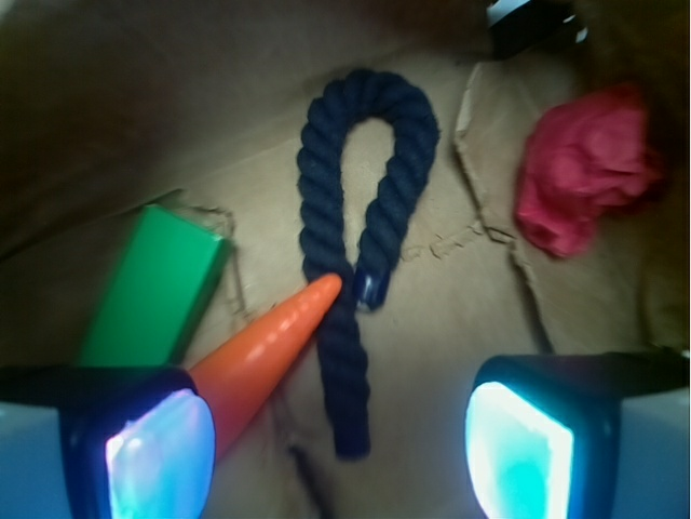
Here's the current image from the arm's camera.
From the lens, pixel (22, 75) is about 9 centimeters away.
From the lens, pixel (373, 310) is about 14 centimeters away.
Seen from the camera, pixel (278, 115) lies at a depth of 14 centimeters.
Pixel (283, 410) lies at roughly 13 centimeters from the camera.
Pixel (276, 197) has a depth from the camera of 14 centimeters.
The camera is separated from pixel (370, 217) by 13 centimeters.
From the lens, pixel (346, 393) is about 12 centimeters away.
